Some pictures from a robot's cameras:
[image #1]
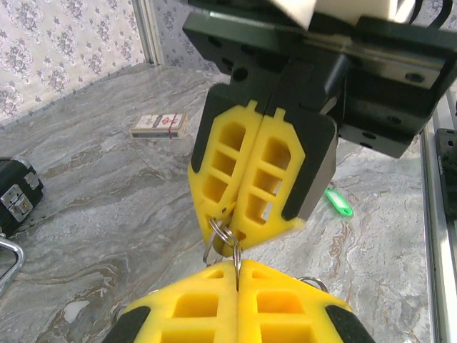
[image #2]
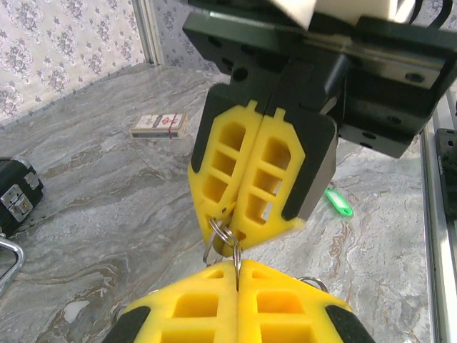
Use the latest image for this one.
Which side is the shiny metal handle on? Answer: left
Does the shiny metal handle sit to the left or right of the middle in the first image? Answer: left
